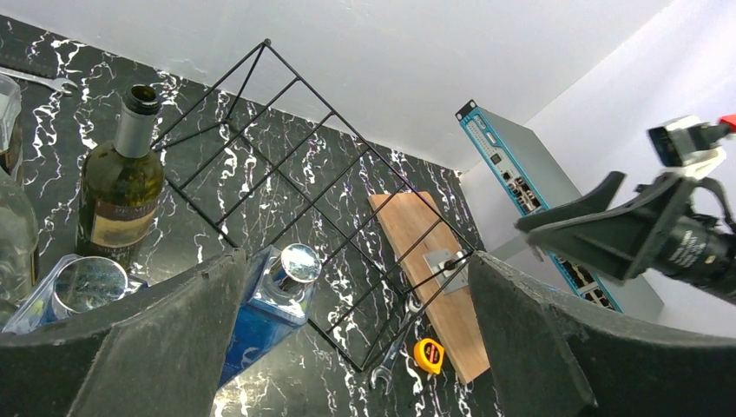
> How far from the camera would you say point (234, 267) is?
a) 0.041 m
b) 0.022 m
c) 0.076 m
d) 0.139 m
d)
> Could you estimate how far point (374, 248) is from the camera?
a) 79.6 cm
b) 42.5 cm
a)
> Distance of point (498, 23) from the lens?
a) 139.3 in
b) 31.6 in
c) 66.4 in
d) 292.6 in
b)
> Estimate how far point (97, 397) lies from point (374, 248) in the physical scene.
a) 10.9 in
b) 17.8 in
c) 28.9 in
c)
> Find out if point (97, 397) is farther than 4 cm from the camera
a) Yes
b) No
a)
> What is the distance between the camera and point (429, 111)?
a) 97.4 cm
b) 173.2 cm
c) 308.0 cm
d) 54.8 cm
a)
